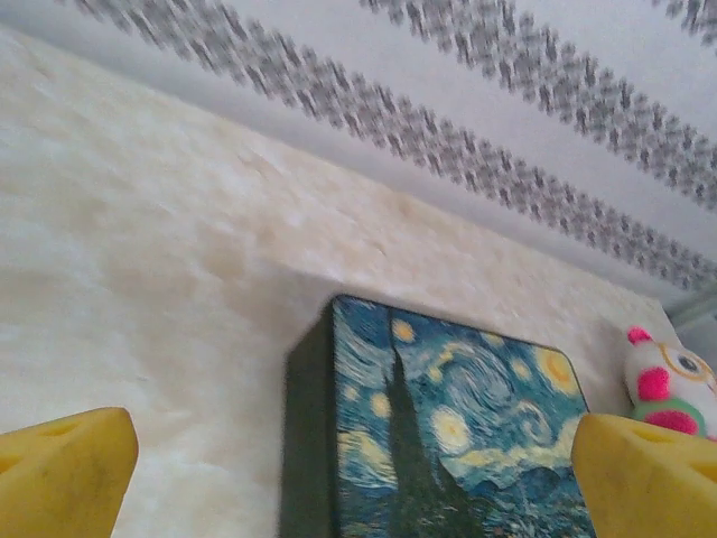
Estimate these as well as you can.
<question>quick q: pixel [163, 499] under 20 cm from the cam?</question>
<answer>no</answer>
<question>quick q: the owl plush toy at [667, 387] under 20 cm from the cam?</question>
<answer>no</answer>
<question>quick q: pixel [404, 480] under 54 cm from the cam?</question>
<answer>yes</answer>
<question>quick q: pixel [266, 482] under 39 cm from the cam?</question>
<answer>yes</answer>
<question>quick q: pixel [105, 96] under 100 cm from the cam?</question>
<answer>yes</answer>
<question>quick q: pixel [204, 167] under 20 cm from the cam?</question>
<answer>no</answer>
